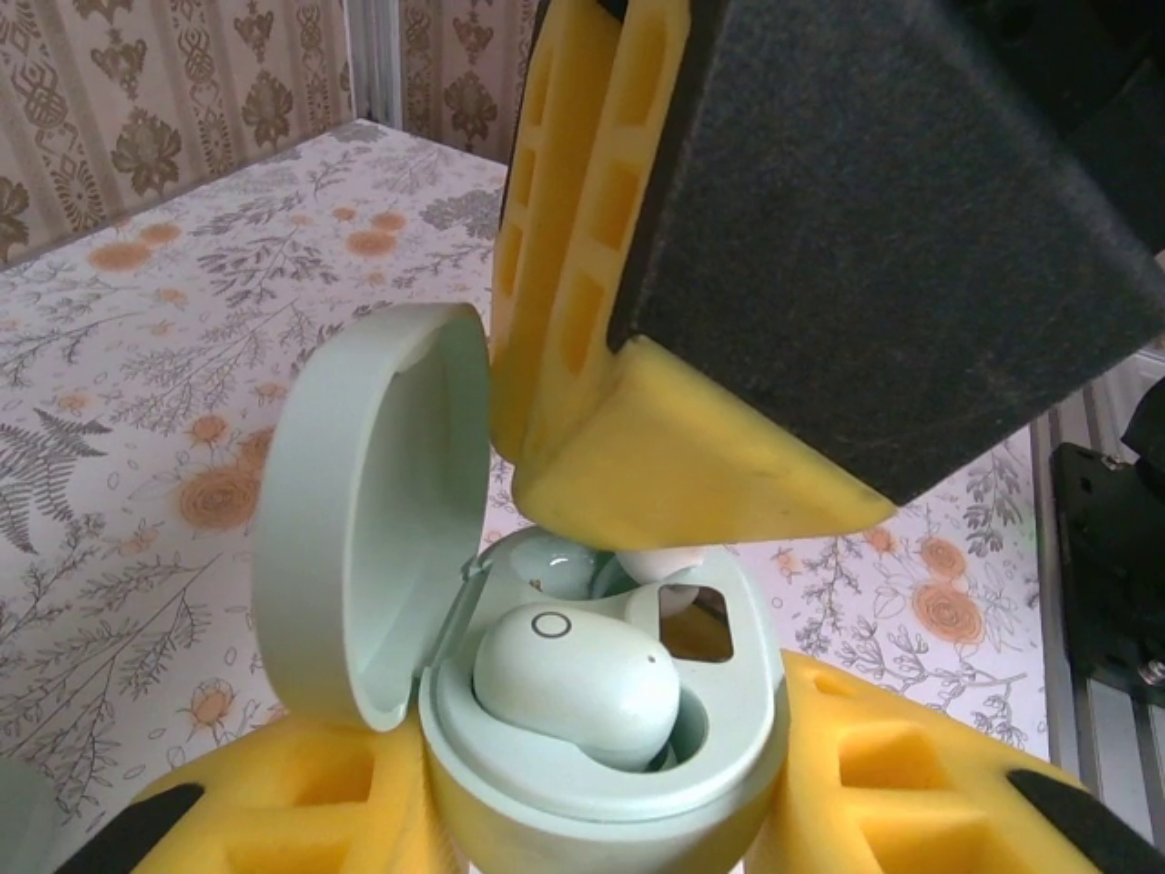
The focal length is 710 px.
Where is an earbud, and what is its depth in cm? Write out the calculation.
Position in the image: (579, 678)
Endpoints: (485, 638), (674, 718)
Size in pixels = √((674 − 485)² + (718 − 638)²) = 205 px
Actual size ≈ 2.0 cm
Distance from the camera = focal length × actual size ÷ size in pixels = 710 × 2.0 ÷ 205 = 6.9 cm
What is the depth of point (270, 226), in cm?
58.3
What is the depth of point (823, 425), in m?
0.06
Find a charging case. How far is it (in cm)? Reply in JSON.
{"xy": [377, 596], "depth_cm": 7.4}
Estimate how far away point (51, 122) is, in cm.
52.2
